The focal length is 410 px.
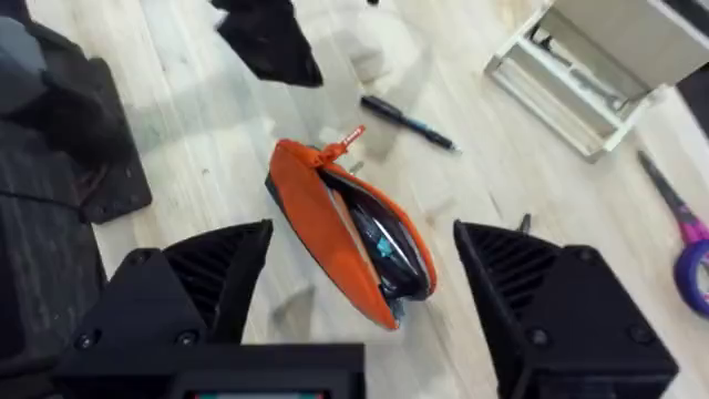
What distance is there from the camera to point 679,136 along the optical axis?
0.55 meters

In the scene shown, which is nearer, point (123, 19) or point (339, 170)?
point (339, 170)

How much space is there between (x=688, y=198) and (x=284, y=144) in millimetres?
521

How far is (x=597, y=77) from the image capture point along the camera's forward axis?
547mm

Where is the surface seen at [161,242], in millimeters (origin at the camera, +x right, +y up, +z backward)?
(-228, -57, -467)

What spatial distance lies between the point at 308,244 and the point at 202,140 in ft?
0.64

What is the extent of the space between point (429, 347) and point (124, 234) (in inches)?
14.62

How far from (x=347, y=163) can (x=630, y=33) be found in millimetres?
373

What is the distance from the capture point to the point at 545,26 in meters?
0.55

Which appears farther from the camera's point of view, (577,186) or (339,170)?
(577,186)

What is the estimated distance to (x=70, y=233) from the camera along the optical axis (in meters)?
1.35

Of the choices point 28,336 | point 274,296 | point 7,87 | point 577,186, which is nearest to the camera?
point 7,87

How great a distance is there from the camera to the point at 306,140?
1.668 ft

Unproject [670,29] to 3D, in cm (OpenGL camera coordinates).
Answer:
(34.8, 18.3, -45.3)

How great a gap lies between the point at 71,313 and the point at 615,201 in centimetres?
150.4

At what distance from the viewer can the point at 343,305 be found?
0.46 m

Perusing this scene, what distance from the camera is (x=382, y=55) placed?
543 mm

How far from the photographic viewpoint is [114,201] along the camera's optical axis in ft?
1.52

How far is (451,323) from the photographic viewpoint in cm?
46.8

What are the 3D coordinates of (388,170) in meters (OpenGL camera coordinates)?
(0.036, 0.029, -0.507)

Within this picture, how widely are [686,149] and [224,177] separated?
60.7cm

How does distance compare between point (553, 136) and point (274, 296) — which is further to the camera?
point (553, 136)

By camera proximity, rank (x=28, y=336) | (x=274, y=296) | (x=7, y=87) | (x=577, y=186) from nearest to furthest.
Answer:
(x=7, y=87) → (x=274, y=296) → (x=577, y=186) → (x=28, y=336)
